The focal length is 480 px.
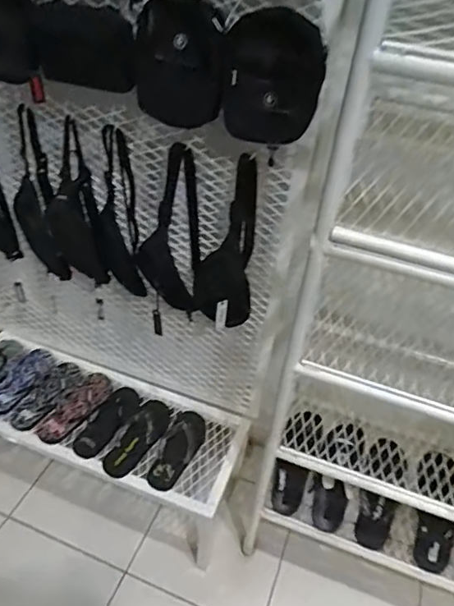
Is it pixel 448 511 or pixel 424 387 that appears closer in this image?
pixel 424 387

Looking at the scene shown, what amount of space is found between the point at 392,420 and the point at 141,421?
690mm

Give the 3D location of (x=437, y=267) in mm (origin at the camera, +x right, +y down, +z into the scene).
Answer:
(339, -57, 766)

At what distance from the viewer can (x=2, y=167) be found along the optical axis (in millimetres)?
1208

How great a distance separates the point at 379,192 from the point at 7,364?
4.014 feet

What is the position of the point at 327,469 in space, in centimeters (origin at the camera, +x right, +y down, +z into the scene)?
(22.7, 37.6, 109.7)

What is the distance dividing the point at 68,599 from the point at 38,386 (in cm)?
57.3

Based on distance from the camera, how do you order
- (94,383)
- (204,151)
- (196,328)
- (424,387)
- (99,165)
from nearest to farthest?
(424,387)
(204,151)
(99,165)
(196,328)
(94,383)

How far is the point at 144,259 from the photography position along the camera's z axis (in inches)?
46.32

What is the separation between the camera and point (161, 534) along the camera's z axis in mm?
1484

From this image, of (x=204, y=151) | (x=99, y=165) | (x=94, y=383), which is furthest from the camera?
(x=94, y=383)

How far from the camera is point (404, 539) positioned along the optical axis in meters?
1.26

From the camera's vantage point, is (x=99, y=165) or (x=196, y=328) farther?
(x=196, y=328)

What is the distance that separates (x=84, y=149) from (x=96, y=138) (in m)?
0.05

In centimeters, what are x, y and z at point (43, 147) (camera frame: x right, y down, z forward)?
(-44.1, -37.3, 115.3)

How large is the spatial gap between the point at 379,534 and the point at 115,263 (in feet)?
3.30

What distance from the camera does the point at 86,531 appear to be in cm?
145.4

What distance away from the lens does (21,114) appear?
3.545 feet

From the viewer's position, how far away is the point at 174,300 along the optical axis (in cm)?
125.1

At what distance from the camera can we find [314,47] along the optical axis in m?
0.78

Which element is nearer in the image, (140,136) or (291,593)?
(140,136)

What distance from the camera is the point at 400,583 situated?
1391mm

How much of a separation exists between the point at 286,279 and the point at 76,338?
2.407 ft
